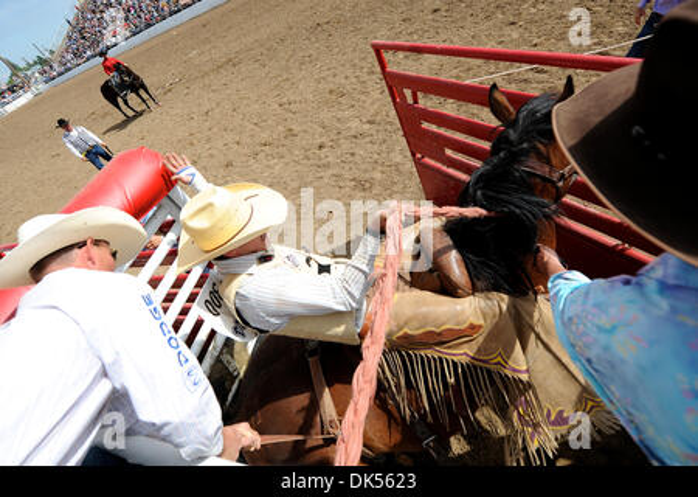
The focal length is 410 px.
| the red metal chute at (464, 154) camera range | 1.97 m |
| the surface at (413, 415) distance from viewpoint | 1.48 m |
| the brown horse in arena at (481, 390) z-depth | 1.39 m |
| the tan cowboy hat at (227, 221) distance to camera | 1.34 m |
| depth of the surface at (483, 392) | 1.38 m |
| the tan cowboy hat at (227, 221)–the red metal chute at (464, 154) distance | 1.20 m |
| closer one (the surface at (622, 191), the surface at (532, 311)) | the surface at (622, 191) |
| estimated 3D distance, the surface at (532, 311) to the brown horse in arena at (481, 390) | 0.33 m |
